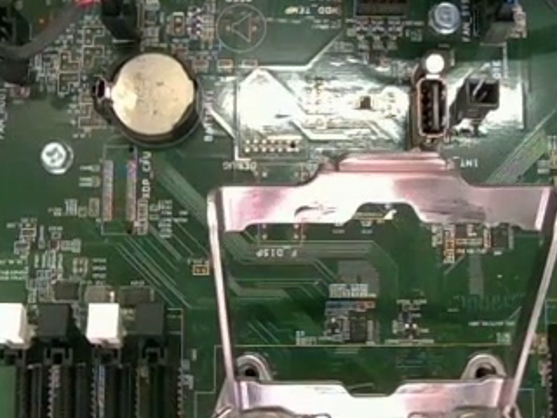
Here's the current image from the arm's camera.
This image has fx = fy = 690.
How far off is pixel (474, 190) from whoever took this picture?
around 16.6 cm
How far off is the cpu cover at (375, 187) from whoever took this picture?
around 16.5 cm
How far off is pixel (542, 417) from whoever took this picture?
around 15.5 cm
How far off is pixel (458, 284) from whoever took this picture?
around 16.2 cm
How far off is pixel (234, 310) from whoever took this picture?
around 16.4 cm
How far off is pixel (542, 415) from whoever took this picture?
around 15.5 cm
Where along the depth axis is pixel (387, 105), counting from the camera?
around 17.1 cm
